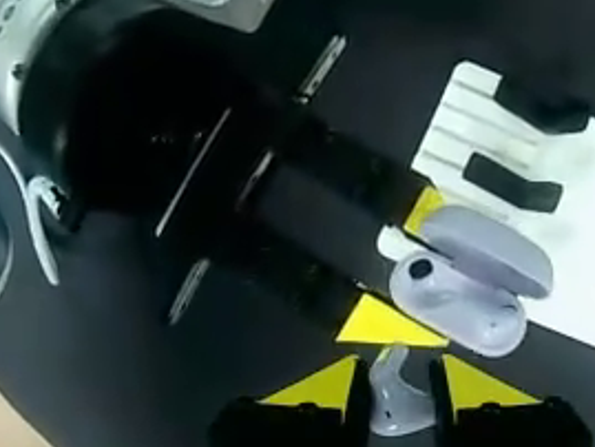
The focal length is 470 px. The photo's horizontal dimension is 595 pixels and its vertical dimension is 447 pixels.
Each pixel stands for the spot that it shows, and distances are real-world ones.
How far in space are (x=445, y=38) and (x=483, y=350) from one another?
27.1 centimetres

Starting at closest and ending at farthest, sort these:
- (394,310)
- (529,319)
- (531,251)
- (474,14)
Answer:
(531,251)
(394,310)
(529,319)
(474,14)

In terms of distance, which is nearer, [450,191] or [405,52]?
[450,191]

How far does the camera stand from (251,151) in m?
0.176

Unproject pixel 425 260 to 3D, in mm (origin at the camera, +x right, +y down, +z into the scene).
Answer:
(43, 13, 153)

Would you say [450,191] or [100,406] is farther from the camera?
[100,406]

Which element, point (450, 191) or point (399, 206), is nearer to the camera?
point (399, 206)

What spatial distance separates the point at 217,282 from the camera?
0.364m

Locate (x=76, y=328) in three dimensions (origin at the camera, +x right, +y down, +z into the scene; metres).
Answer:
(-0.215, 0.099, 0.404)

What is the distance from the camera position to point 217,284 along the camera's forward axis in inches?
14.31

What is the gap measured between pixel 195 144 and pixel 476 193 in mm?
214

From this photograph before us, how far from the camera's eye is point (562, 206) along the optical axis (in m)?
0.292

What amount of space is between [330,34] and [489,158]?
6.38 inches

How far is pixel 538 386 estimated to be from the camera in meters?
0.292

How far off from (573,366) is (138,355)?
351mm

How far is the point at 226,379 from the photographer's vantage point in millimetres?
359

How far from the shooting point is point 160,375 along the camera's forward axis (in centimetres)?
37.6

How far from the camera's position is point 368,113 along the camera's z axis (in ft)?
1.124

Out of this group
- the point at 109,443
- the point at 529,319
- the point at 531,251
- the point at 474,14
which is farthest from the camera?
the point at 109,443

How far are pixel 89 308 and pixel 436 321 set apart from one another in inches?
13.80

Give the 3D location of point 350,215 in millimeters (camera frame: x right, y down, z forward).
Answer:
(39, -6, 340)

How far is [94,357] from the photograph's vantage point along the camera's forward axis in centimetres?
39.7

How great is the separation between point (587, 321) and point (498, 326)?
20.0 centimetres
